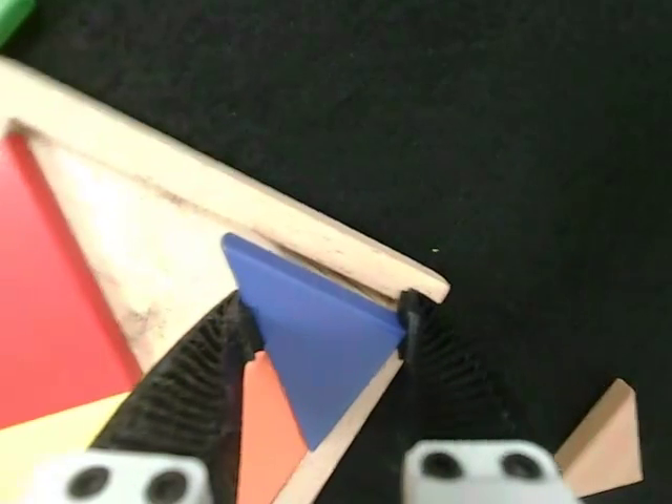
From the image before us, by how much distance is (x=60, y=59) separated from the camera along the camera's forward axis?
113 millimetres

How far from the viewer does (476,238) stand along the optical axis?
5.31 inches

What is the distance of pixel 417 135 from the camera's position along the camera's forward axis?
12.5 cm

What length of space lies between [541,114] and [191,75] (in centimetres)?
9.0

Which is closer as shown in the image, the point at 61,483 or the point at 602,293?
the point at 61,483

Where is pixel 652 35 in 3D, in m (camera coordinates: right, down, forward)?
(0.085, -0.055, 0.124)

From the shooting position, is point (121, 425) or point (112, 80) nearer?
point (121, 425)

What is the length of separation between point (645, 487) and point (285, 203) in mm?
161

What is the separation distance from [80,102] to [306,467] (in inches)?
4.64

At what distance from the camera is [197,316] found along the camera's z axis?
0.134 metres

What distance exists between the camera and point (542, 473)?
75mm

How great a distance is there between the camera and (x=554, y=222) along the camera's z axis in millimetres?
136

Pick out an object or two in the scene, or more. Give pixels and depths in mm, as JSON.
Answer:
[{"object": "tray", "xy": [210, 184], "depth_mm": 120}]

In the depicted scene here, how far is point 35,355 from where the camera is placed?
0.414ft

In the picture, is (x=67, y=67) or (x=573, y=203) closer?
(x=67, y=67)

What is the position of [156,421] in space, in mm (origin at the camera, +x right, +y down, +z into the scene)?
(-31, 32, 85)

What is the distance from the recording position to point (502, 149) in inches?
5.06

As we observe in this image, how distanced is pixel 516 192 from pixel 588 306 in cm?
4.4
